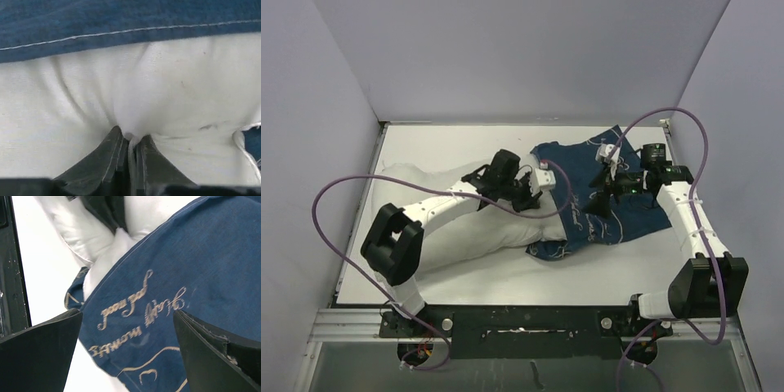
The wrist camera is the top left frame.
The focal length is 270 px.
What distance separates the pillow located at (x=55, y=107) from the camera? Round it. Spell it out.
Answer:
six inches
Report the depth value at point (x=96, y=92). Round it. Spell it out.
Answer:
six inches
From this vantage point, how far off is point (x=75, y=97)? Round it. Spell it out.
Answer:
six inches
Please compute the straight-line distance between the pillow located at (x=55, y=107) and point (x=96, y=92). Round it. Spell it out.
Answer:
one inch
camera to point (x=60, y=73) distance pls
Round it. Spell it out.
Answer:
six inches
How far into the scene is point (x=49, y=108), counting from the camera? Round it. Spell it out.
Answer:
six inches
